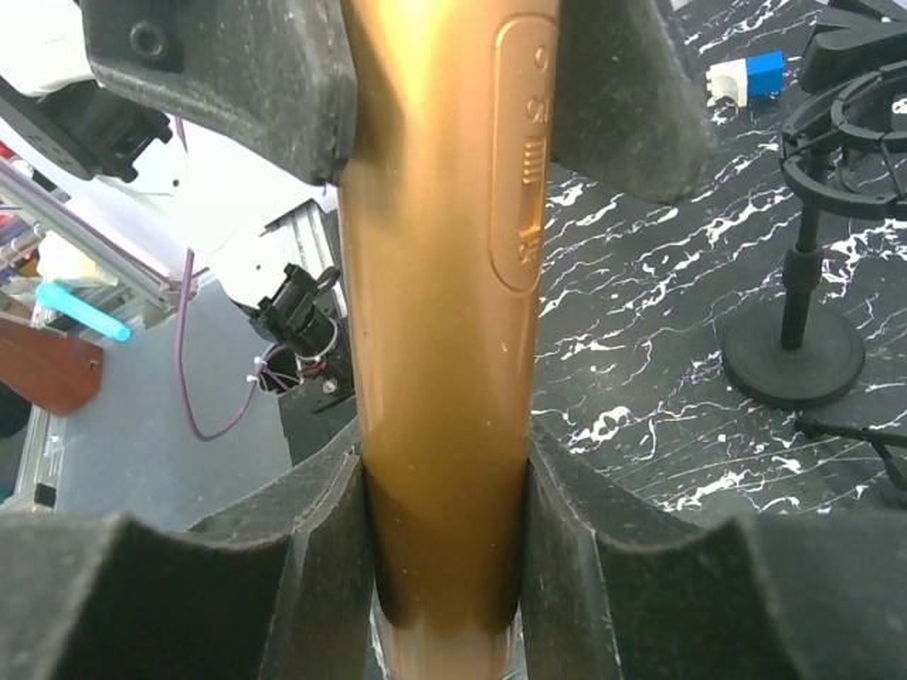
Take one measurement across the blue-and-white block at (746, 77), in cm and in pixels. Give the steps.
Actual size ≈ 4.7 cm
Edge pixels: (742, 59), (751, 98)
Apparent size = √((751 − 742)² + (98 − 59)²) = 40 px
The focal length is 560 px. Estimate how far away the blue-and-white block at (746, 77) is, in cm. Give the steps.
Depth = focal length × actual size / apparent size = 560 × 4.7 / 40 = 65.8 cm
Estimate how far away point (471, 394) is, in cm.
9.2
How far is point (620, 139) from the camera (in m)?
0.105
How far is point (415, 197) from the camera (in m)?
0.076
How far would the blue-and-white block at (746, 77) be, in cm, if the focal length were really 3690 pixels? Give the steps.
Depth = focal length × actual size / apparent size = 3690 × 4.7 / 40 = 433.6 cm
